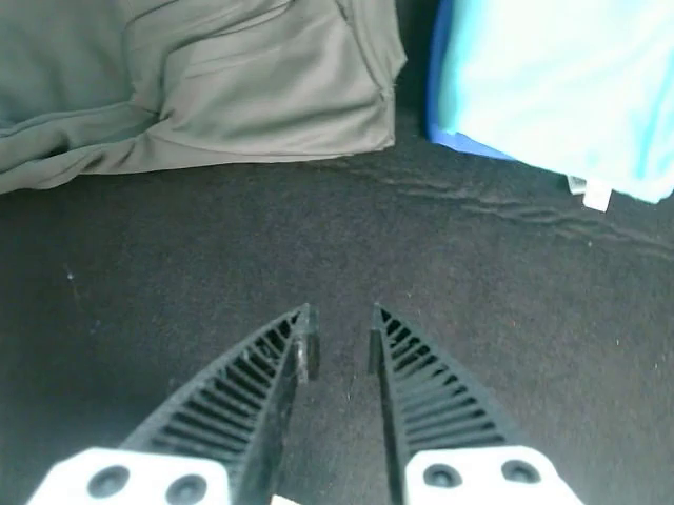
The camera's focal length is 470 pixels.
What's the camera's distance to the point at column 17, row 133? No need to be exact. Answer: approximately 10 in
How far from the camera would you say the point at column 174, row 195 is? No need to be exact. Answer: approximately 11 in
Give the depth of the point at column 536, row 332 relative to the camera. No need to be exact. Answer: approximately 12 in
How far back from the lens is the grey shirt at column 211, row 95? No need to be exact. Answer: approximately 11 in
